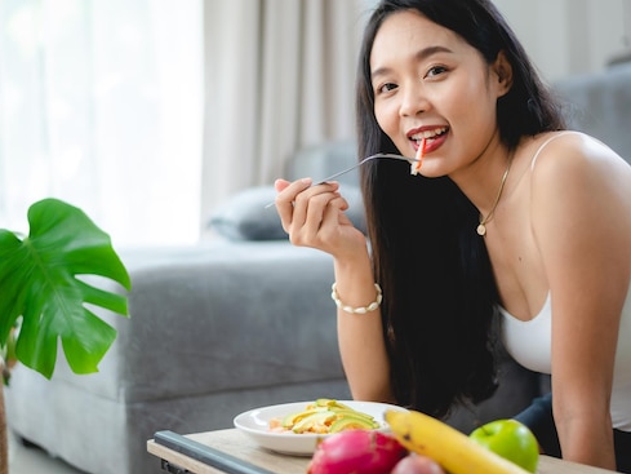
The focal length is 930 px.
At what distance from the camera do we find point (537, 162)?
119 cm

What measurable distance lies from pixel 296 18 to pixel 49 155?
1104 mm

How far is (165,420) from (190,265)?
0.33m

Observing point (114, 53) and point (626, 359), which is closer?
point (626, 359)

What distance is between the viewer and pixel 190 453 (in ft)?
3.29

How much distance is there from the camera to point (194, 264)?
78.8 inches

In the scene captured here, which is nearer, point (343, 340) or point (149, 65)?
point (343, 340)

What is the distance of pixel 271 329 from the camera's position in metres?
2.03

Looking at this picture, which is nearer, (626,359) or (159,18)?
(626,359)

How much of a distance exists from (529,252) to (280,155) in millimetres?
2462

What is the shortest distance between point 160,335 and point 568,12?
2885 mm

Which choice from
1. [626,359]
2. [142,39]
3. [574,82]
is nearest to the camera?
[626,359]

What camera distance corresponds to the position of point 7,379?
7.26 ft

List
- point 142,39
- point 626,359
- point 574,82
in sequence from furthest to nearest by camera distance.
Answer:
point 142,39, point 574,82, point 626,359

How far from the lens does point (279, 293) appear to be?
2.06 m

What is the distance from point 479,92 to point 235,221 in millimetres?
1501

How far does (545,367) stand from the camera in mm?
1341

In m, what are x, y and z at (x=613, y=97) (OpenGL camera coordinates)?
(0.88, 0.41, -2.71)

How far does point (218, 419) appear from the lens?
6.47 ft

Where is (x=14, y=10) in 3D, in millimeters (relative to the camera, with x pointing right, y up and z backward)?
(-1018, 765, -3151)

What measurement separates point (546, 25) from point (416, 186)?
3.03 metres

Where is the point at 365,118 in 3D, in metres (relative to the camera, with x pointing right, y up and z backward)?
(0.08, 0.19, -1.46)

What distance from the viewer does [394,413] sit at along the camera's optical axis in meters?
0.85
